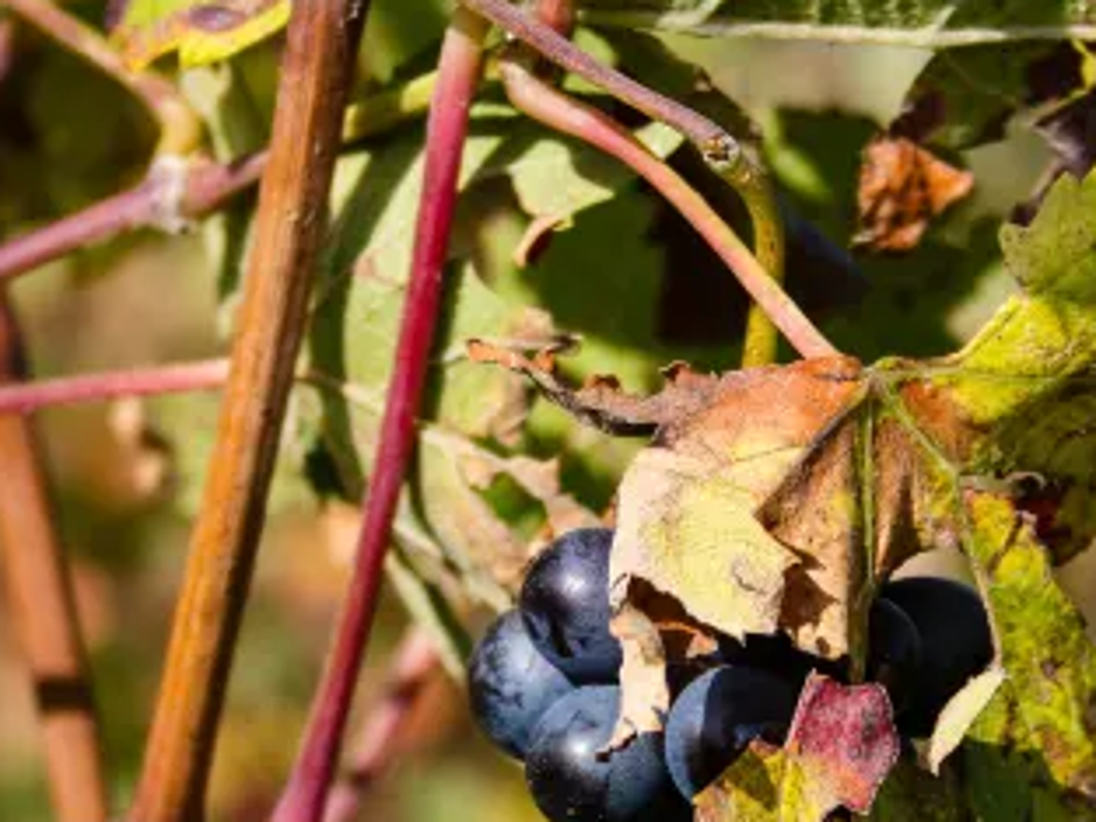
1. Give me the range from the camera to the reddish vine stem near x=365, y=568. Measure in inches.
Depth: 15.1 in.
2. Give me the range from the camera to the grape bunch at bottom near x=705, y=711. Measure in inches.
Depth: 14.3 in.
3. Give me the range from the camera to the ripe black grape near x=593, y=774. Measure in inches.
Depth: 14.7 in.
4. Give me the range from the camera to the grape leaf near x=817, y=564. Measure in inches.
Depth: 14.0 in.
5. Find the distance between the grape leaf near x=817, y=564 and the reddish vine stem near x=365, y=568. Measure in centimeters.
I get 5.2 cm.
